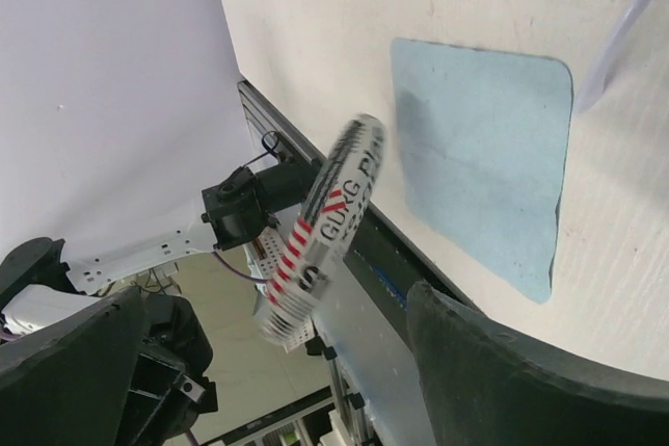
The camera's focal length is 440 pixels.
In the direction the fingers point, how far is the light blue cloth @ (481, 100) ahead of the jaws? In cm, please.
11.8 centimeters.

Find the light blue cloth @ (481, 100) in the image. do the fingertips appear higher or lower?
Lower.

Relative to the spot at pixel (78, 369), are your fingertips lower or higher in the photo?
Higher.

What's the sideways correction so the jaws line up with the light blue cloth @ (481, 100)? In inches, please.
Right 4.3 inches.

